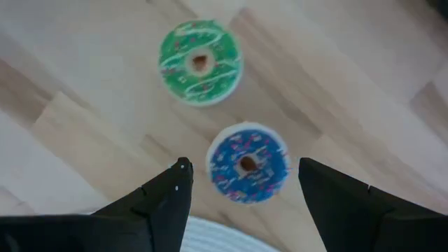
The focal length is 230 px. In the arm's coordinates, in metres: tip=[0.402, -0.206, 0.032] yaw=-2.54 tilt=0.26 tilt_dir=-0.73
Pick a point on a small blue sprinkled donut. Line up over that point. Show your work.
Small blue sprinkled donut: pixel (246, 162)
Where the gripper would land: (245, 156)
Offset right in the image ≈ 0.001 m
Offset up in the image ≈ -0.004 m
Image right, in the arm's axes = (cos(yaw), sin(yaw)) = (cos(-2.54), sin(-2.54)) = (-0.824, -0.566)
Image up, in the arm's axes = (-sin(yaw), cos(yaw)) = (0.566, -0.824)
Move = offset right × image right + offset up × image up = 0.001 × (-0.824, -0.566) + (-0.004) × (0.566, -0.824) = (-0.003, 0.003) m
Goal = tip + move = (0.402, -0.206) + (-0.003, 0.003) = (0.399, -0.203) m
Distance to move = √((-0.003)² + 0.003²) = 0.004 m
Lined up already (within 0.02 m)? 0.004 < 0.02, so yes
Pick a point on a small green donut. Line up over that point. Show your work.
Small green donut: pixel (201, 64)
Where the gripper would land: (245, 156)
Offset right in the image ≈ -0.025 m
Offset up in the image ≈ 0.051 m
Image right, in the arm's axes = (cos(yaw), sin(yaw)) = (cos(-2.54), sin(-2.54)) = (-0.824, -0.566)
Image up, in the arm's axes = (-sin(yaw), cos(yaw)) = (0.566, -0.824)
Move = offset right × image right + offset up × image up = -0.025 × (-0.824, -0.566) + 0.051 × (0.566, -0.824) = (0.049, -0.028) m
Goal = tip + move = (0.402, -0.206) + (0.049, -0.028) = (0.451, -0.234) m
Distance to move = √(0.049² + (-0.028)²) = 0.056 m
Lined up already (within 0.02 m)? 0.056 ≥ 0.02, so no
